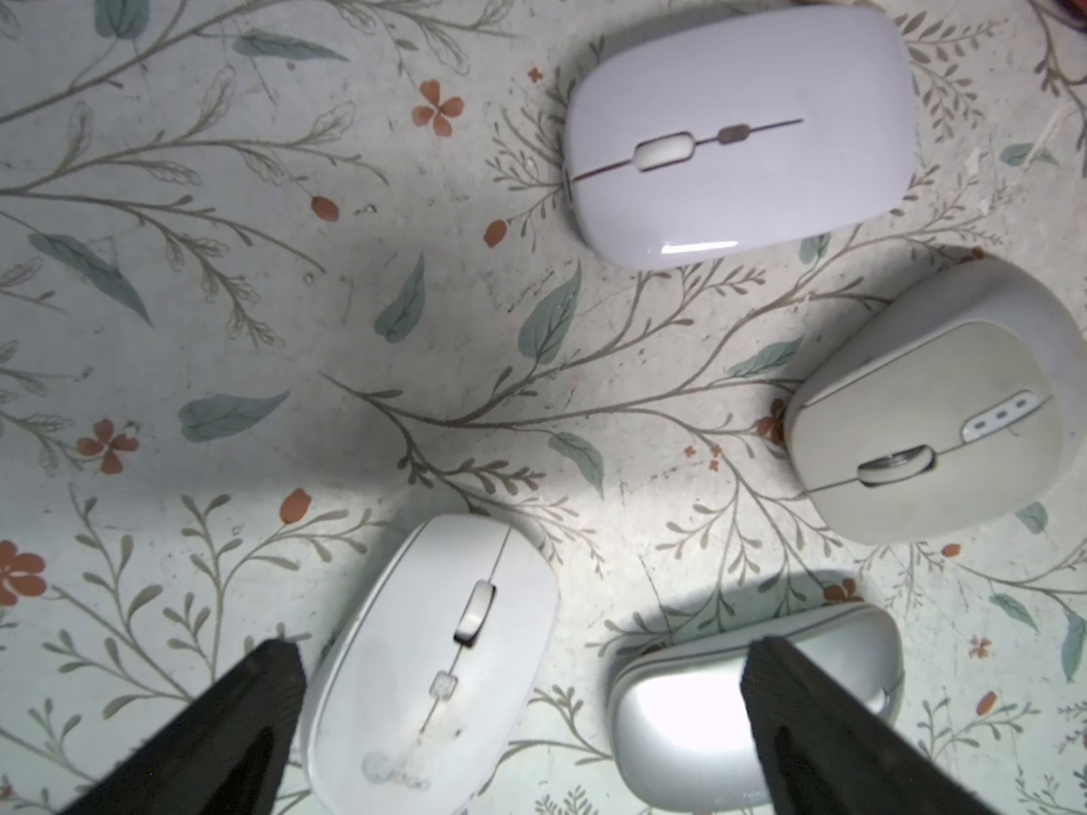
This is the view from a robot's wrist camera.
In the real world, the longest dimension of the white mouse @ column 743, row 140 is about 10.7 centimetres.
